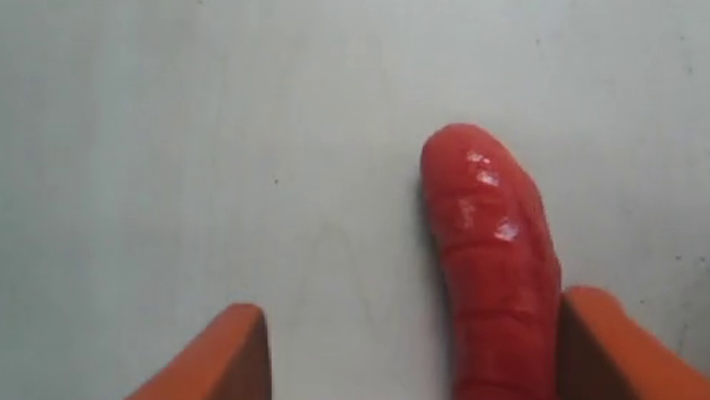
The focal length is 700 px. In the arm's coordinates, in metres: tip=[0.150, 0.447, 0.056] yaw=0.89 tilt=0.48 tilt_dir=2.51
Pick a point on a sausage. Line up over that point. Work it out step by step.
Sausage: pixel (497, 319)
Going straight down, the gripper lands at: (414, 317)
Error right in the image ≈ 0.019 m
Error up in the image ≈ 0.002 m
Image right, in the arm's axes = (cos(yaw), sin(yaw)) = (cos(0.89), sin(0.89)) = (0.629, 0.777)
Image up, in the arm's axes = (-sin(yaw), cos(yaw)) = (-0.777, 0.629)
Move = error right * image right + error up * image up = 0.019 * (0.629, 0.777) + 0.002 * (-0.777, 0.629) = (0.010, 0.016) m
Goal = tip + move = (0.150, 0.447) + (0.010, 0.016) = (0.160, 0.463) m
Length of the move = sqrt(0.010^2 + 0.016^2) = 0.019 m
Lined up before moving (within 0.02 m)? 0.019 < 0.02, so yes
